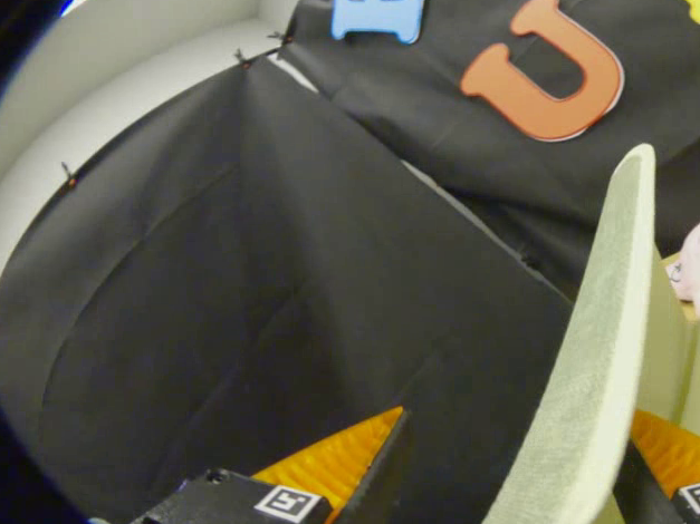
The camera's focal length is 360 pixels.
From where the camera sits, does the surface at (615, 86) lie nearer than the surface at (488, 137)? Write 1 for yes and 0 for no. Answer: 1
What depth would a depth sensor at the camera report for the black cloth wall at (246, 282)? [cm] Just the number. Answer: 67.3
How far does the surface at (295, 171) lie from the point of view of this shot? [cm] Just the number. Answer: 78.6
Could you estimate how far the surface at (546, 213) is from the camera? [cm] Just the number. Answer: 71.9
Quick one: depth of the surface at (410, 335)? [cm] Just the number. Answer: 70.4
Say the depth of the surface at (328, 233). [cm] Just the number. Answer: 74.7
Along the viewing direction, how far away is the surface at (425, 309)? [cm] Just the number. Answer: 72.9
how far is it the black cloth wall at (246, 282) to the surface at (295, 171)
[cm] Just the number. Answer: 29.9
